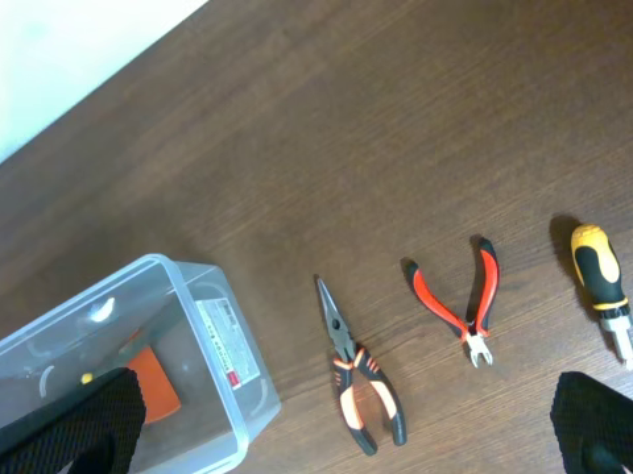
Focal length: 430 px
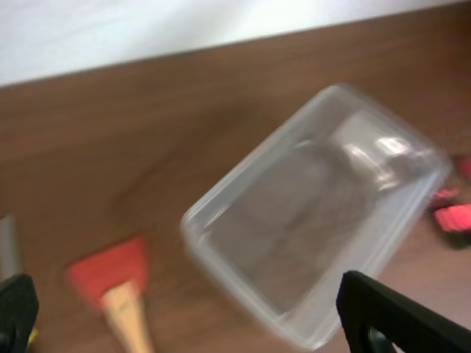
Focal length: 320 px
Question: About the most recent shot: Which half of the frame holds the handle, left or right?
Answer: Left.

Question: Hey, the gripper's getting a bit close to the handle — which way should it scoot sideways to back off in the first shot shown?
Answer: Left.

